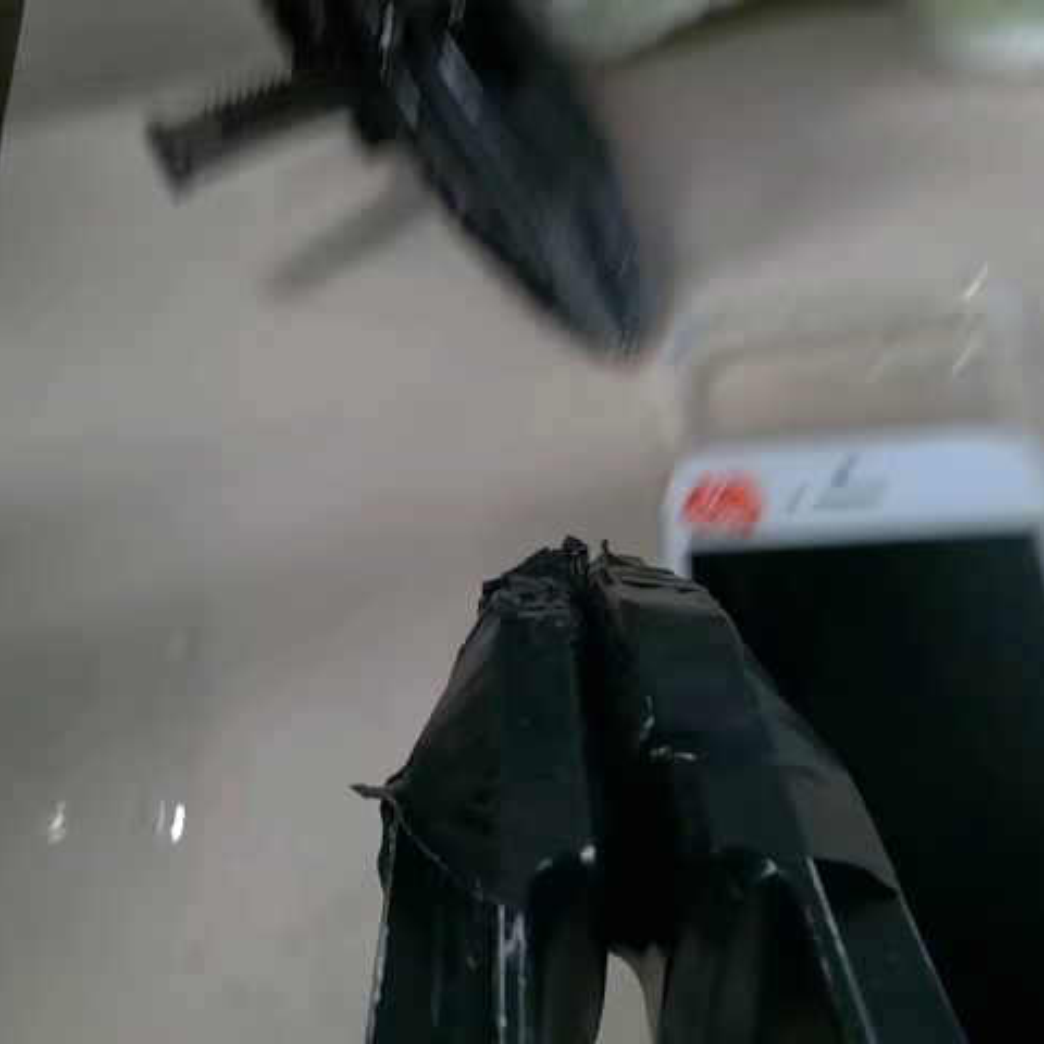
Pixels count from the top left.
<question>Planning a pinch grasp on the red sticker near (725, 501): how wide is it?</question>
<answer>1.4 cm</answer>
